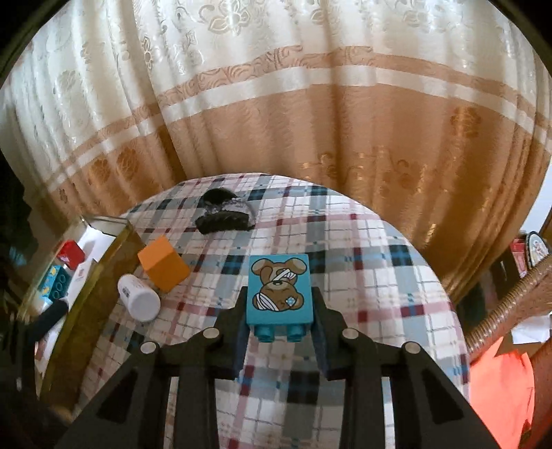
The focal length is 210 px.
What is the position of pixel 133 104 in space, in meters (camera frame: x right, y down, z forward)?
(-0.287, -0.263, 0.284)

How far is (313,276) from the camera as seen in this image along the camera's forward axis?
0.181 m

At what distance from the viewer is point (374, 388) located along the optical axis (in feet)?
0.158

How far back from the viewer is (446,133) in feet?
0.937

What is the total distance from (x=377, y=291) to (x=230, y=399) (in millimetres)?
140

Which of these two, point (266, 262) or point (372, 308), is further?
point (372, 308)

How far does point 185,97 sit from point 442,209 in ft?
2.047

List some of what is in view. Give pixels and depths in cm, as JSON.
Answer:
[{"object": "plaid tabletop", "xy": [380, 276], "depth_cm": 16.1}, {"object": "teal toy brick", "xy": [280, 294], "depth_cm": 9.9}]

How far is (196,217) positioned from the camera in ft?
0.914

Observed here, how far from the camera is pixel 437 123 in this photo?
0.867 feet

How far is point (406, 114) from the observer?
290mm

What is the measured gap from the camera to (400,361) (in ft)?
0.204

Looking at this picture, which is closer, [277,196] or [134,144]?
[277,196]

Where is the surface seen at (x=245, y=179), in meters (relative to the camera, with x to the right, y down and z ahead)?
(-0.051, -0.088, 0.311)

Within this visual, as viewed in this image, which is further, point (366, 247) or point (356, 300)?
point (366, 247)

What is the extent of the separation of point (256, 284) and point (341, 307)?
84 millimetres

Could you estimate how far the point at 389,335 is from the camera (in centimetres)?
12.6

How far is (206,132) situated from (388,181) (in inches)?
15.02
